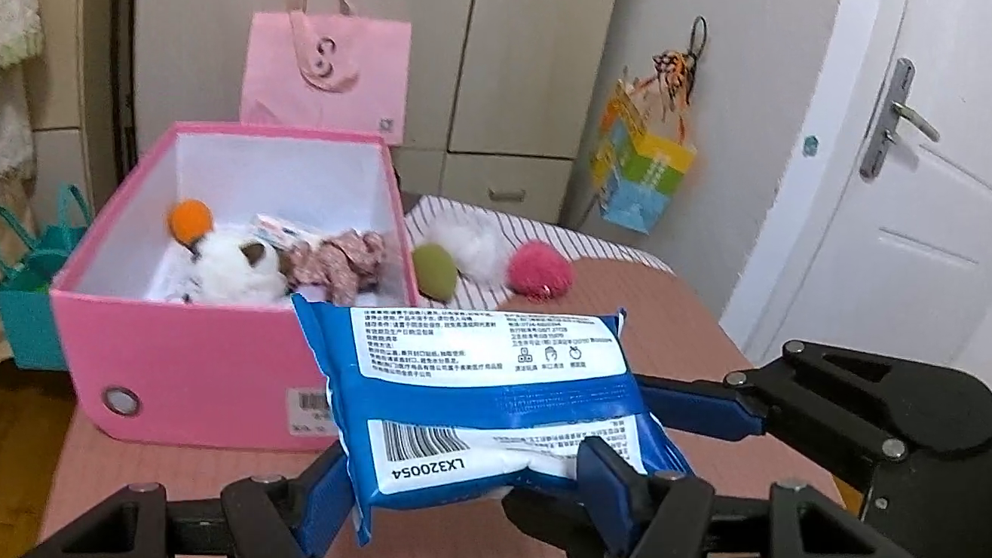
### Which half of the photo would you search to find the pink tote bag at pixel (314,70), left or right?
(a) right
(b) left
b

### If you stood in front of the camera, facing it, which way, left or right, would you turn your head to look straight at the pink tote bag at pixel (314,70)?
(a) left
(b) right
b

